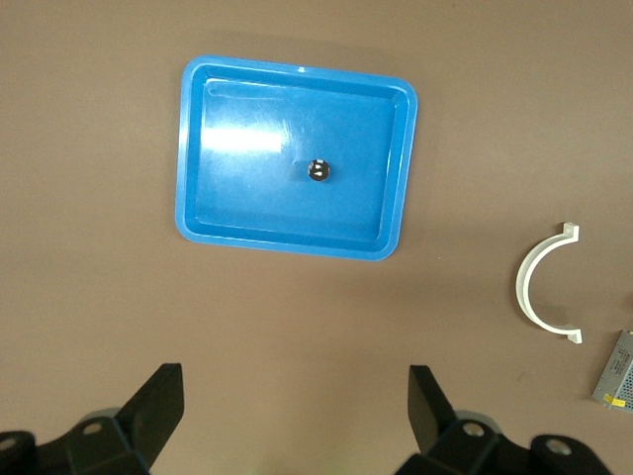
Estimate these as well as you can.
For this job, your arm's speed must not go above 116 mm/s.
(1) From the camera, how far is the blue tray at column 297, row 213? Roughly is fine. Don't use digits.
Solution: Five hundred ninety-four millimetres
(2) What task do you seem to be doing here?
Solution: Probably picking up or placing a small dark round object in a tray
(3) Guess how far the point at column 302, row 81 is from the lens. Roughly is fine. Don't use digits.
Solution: Five hundred forty-four millimetres
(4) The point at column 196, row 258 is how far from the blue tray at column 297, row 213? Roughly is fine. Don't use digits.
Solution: One hundred seventy-four millimetres
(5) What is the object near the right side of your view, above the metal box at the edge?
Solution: It is a white C-shaped curved piece with small tabs at its ends.
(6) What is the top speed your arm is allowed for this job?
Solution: 116 mm/s
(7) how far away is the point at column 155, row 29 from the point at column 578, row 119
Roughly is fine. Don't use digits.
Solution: Six hundred forty-one millimetres
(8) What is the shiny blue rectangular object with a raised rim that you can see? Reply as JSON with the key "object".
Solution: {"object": "tray"}
